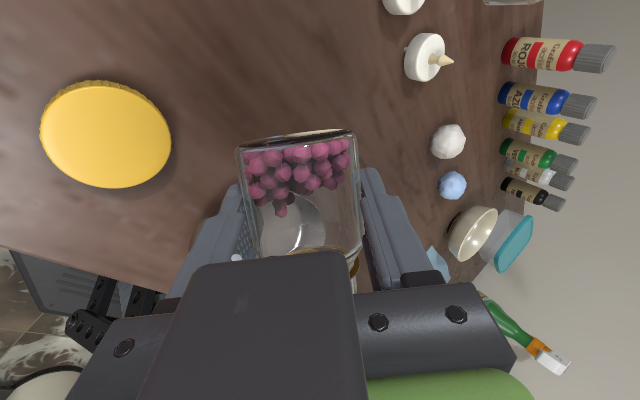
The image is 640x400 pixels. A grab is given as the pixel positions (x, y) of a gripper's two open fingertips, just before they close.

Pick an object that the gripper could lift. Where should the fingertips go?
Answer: [[422, 170], [458, 105]]

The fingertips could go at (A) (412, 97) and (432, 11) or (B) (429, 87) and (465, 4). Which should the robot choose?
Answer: A

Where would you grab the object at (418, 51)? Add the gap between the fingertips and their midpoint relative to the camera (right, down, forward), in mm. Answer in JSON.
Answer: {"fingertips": [[412, 93], [432, 17]], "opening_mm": 58, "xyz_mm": [86, -120, 239]}

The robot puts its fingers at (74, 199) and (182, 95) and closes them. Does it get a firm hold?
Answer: Yes

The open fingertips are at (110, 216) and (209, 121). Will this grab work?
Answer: No

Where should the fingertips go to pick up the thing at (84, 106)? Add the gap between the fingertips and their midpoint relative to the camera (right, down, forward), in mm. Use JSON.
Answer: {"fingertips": [[8, 138], [187, 130]], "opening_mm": 73, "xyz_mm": [-106, -34, 143]}

